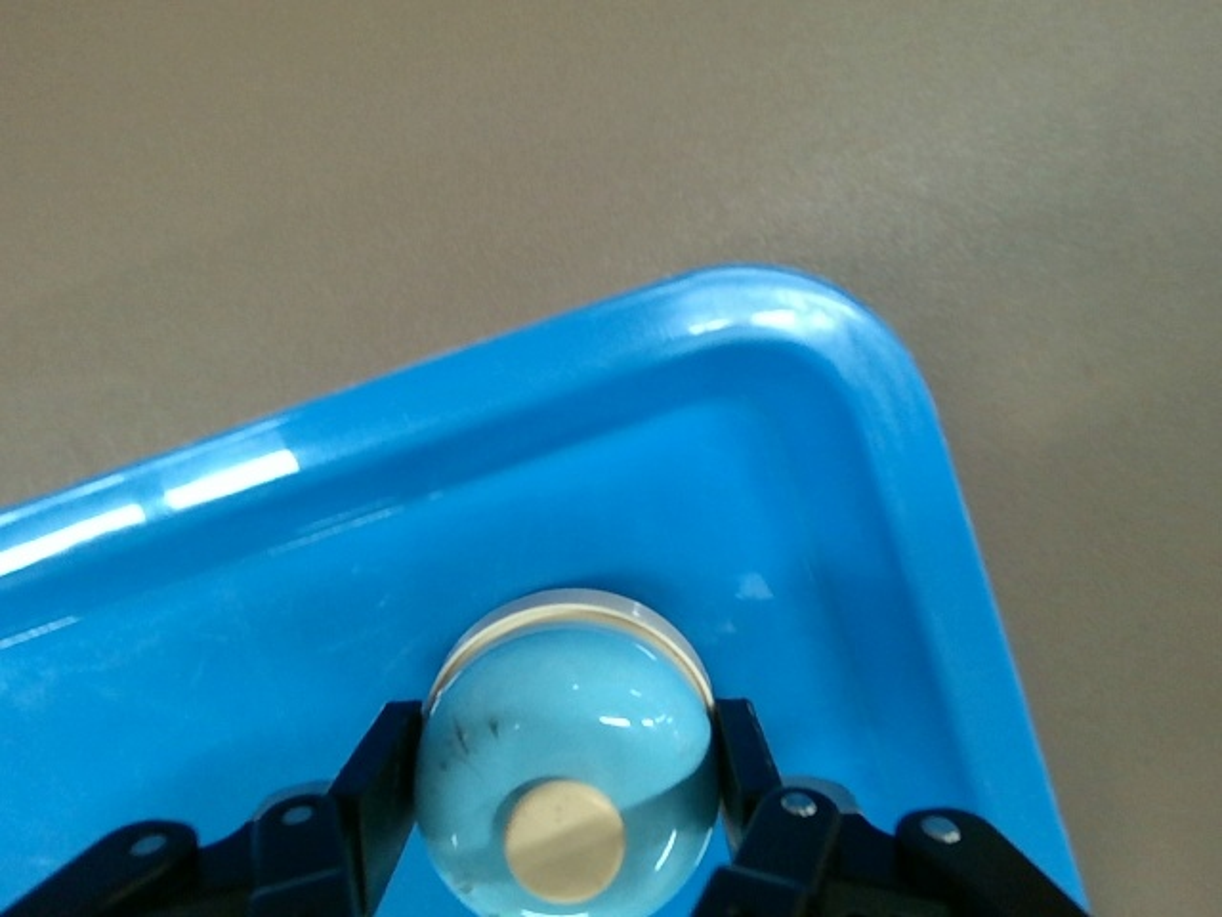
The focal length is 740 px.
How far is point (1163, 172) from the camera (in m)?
0.165
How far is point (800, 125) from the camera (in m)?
0.164
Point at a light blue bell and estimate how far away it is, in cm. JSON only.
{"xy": [566, 746], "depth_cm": 12.4}
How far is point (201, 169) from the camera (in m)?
0.164
